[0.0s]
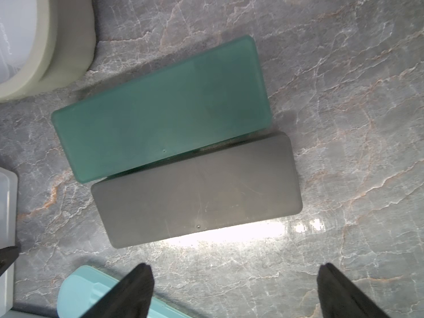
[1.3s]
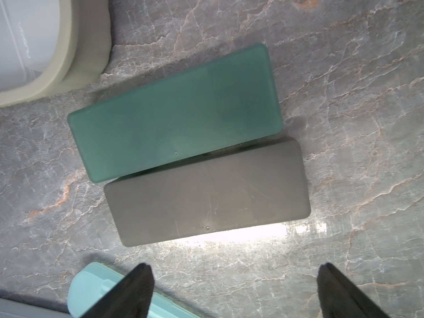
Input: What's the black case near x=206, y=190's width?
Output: ~6.7 centimeters
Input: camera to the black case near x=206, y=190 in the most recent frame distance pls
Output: ~17.5 centimeters
